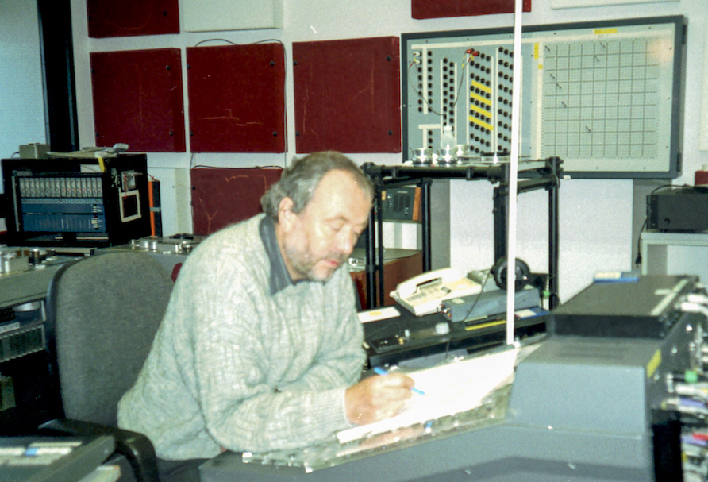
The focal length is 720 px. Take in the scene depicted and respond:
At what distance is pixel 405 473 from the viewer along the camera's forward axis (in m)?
1.05

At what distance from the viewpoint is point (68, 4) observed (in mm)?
4132

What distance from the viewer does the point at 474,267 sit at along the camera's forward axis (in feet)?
11.5

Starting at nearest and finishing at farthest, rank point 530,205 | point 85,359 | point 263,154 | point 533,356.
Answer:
point 533,356, point 85,359, point 530,205, point 263,154

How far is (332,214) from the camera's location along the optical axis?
151 cm

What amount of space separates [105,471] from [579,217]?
8.68 ft

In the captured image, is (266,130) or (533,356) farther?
(266,130)

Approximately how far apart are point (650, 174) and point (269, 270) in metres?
2.09

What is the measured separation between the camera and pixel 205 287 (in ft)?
4.70

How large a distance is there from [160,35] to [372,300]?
89.8 inches

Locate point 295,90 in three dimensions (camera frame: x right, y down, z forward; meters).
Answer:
(-0.30, -0.79, 3.80)

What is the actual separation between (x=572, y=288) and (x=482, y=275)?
1.33 metres

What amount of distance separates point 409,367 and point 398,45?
6.99 ft

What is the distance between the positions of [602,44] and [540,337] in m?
1.90

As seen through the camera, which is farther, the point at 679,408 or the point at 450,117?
the point at 450,117

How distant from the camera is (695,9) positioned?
2960 millimetres

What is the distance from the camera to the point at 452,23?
3444 millimetres

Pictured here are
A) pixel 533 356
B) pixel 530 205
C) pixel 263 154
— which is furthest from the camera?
pixel 263 154

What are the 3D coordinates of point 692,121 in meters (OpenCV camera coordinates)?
(1.46, -0.52, 3.02)

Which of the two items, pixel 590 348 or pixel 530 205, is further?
pixel 530 205

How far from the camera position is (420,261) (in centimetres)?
342

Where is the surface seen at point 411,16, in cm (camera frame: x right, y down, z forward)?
(28, -110, 351)

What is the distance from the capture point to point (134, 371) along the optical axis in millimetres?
1807
